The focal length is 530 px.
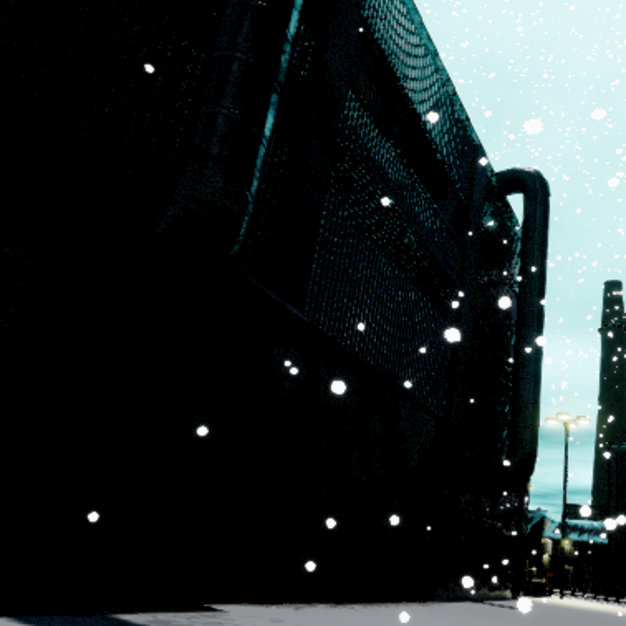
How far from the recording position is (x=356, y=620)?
7443 millimetres

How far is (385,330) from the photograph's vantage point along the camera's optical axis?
1259cm

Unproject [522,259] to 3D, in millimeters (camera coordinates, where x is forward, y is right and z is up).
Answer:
(18896, 7721, 1901)

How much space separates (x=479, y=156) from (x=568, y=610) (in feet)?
53.5

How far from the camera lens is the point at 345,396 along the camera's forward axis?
35.9 ft

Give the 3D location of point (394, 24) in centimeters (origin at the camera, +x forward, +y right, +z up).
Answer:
(1471, 228, 722)

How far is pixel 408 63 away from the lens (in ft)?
49.7

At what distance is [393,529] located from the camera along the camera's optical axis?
1186cm

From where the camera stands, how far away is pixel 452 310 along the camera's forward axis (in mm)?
16077

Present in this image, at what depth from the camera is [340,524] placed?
10.3 meters

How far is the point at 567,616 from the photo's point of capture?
43.8 ft

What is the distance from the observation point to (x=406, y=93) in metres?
14.9

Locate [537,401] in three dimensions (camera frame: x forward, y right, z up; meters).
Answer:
(16.38, 7.46, -2.90)
